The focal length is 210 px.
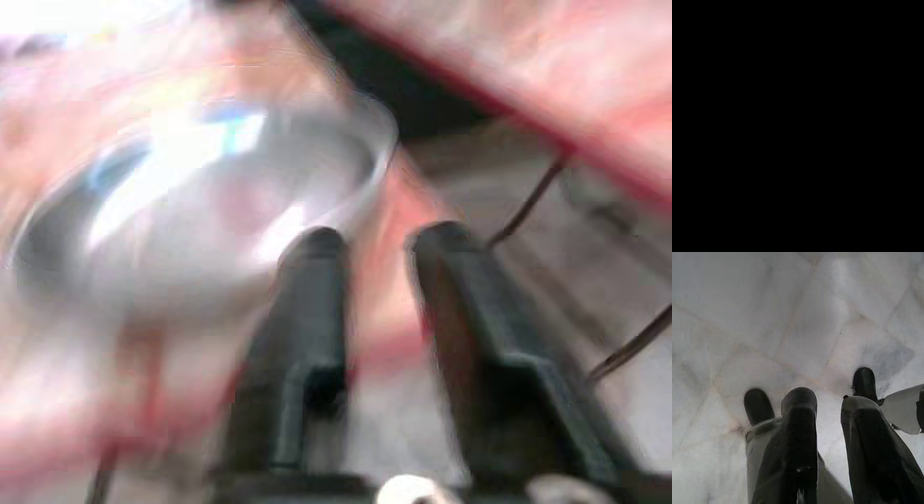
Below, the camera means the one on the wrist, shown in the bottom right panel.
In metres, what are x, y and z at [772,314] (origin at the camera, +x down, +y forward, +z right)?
(-0.181, 0.602, -0.072)

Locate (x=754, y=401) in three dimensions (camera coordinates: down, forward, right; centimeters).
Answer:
(6.5, 59.3, -11.9)

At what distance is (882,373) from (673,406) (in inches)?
24.34

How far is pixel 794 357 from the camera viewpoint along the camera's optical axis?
0.622 metres

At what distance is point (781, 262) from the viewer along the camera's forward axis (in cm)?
59.4

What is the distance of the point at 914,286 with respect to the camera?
2.161 ft

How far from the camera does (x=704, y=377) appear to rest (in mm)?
591

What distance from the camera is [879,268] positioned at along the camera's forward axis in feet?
2.087

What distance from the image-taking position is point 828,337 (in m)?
0.632

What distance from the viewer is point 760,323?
0.600 metres

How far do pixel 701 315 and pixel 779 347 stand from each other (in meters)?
0.224

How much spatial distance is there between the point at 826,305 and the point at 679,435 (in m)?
0.557

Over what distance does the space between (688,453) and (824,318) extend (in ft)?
1.797

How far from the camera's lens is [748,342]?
599 millimetres

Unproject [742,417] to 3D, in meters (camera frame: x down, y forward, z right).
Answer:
(0.114, 0.615, -0.157)

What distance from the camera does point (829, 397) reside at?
649 mm

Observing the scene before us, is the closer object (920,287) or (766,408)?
(766,408)

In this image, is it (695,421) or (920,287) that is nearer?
(695,421)

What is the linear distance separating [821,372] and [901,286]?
0.376 metres

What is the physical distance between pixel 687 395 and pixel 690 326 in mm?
185
